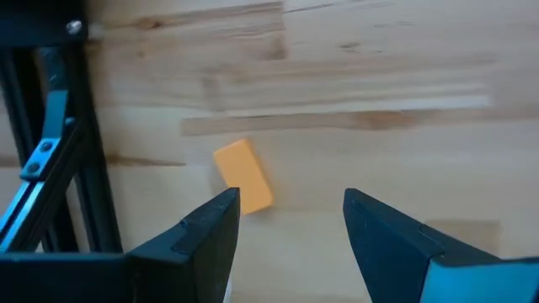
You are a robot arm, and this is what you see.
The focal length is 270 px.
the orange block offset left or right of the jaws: 0.03 m left
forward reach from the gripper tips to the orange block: 0.12 m
